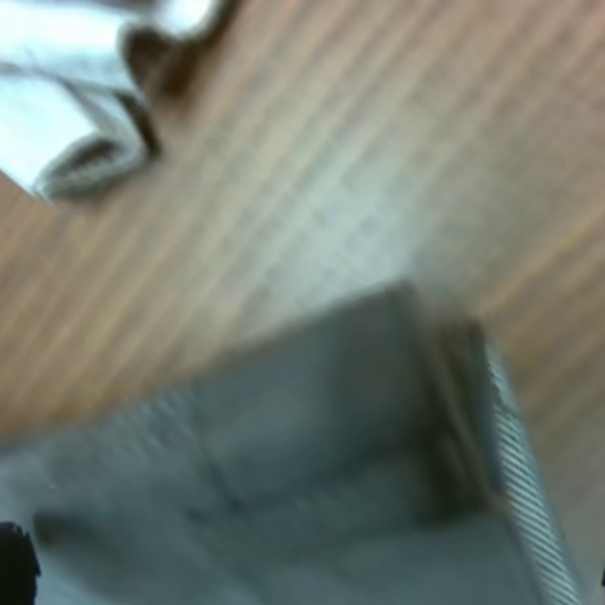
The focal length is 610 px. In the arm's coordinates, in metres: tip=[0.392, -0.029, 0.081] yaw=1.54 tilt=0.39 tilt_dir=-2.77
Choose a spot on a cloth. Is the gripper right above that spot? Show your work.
Cloth: pixel (0, 68)
Spot straight below the gripper: (368, 430)
Error right in the image ≈ -0.098 m
Error up in the image ≈ 0.102 m
Image right, in the arm's axes = (cos(yaw), sin(yaw)) = (cos(1.54), sin(1.54)) = (0.031, 1.000)
Image up, in the arm's axes = (-sin(yaw), cos(yaw)) = (-1.000, 0.031)
Move = error right × image right + error up × image up = -0.098 × (0.031, 1.000) + 0.102 × (-1.000, 0.031) = (-0.105, -0.095) m
Goal = tip + move = (0.392, -0.029) + (-0.105, -0.095) = (0.287, -0.124) m
Distance to move = √((-0.105)² + (-0.095)²) = 0.142 m
Lined up (within 0.02 m)? 0.142 ≥ 0.02, so no
